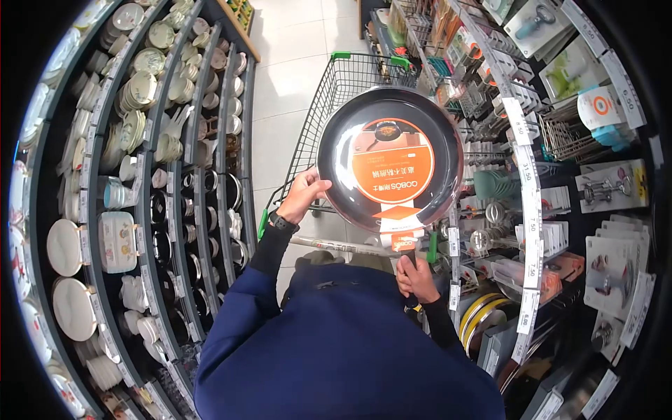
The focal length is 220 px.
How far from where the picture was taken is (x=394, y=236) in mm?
416

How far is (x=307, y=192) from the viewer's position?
1.285 feet

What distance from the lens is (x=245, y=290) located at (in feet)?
1.225

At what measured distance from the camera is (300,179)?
0.425 meters

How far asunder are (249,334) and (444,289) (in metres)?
0.929

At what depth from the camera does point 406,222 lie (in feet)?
1.426

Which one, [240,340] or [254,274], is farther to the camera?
[254,274]

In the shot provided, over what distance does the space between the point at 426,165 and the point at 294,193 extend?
27.3 cm

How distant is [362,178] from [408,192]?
0.328ft

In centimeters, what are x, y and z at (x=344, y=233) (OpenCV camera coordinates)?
(2.3, 11.3, 159.6)

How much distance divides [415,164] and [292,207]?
263 mm

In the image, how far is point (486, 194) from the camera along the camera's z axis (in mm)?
622

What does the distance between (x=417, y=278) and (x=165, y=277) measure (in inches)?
43.39

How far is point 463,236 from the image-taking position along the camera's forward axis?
2.952 ft

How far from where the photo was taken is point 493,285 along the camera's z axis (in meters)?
0.902

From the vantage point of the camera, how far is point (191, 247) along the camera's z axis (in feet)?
3.074

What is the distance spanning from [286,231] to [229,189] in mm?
1219

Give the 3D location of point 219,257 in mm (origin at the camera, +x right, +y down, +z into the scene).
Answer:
(-760, 243, 1185)

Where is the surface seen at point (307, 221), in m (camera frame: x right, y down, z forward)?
(-0.246, 0.021, 1.574)
